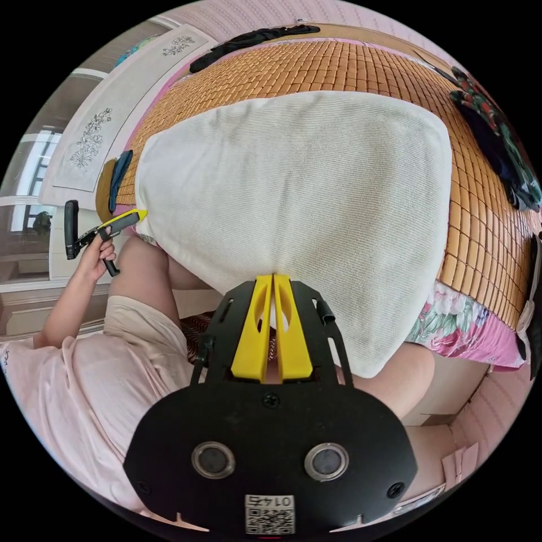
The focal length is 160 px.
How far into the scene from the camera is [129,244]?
31.8cm

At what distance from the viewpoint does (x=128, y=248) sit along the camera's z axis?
31.6 cm
